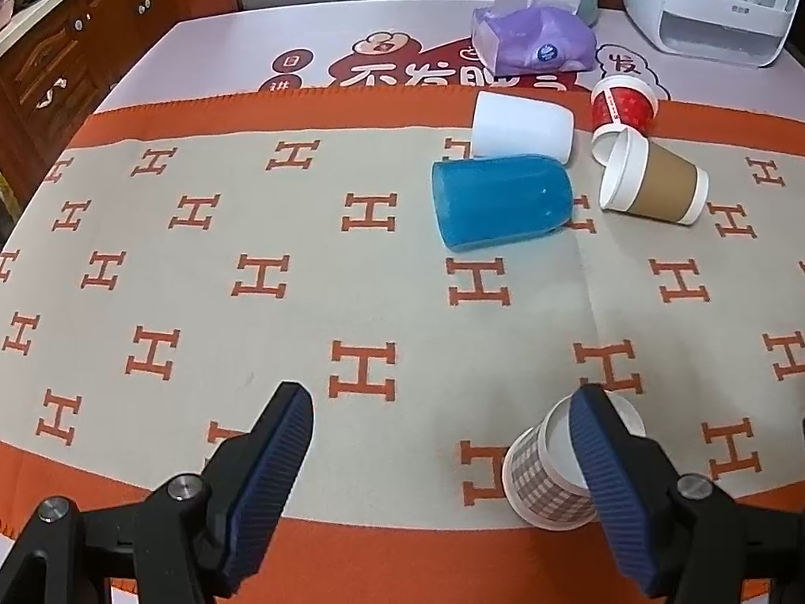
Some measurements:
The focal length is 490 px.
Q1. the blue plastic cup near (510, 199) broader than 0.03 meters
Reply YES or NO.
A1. YES.

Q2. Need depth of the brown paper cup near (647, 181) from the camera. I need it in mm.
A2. 387 millimeters.

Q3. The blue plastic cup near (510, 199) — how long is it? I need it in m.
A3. 0.112 meters.

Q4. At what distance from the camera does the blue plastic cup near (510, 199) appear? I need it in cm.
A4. 37.5 centimeters.

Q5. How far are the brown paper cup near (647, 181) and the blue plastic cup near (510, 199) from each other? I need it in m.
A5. 0.123 meters.

